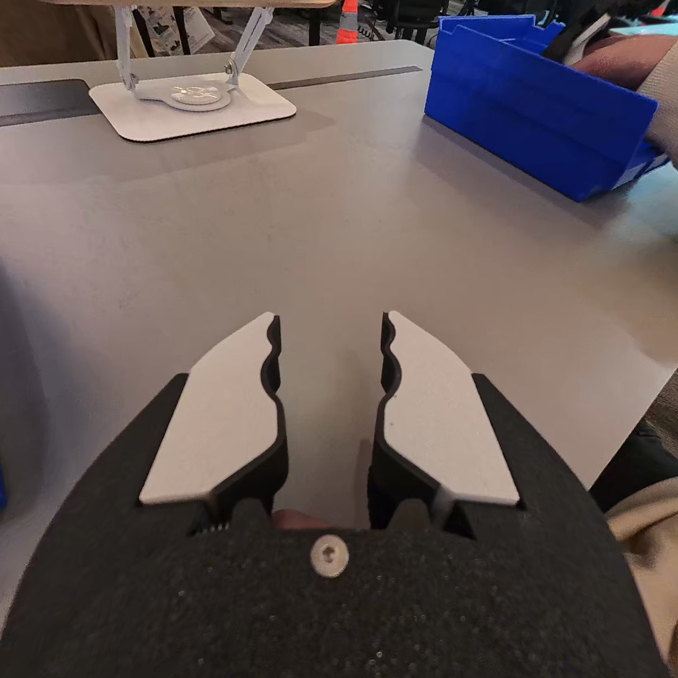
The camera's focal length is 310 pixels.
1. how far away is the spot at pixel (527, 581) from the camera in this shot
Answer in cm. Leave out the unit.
4.7
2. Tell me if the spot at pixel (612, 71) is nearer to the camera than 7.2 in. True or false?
False
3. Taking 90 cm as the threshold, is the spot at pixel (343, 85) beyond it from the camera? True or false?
False
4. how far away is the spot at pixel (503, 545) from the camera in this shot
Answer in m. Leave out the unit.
0.054
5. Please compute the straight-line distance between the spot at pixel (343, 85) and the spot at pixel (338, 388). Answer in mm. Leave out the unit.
545
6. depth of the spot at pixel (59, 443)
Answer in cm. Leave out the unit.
16.1
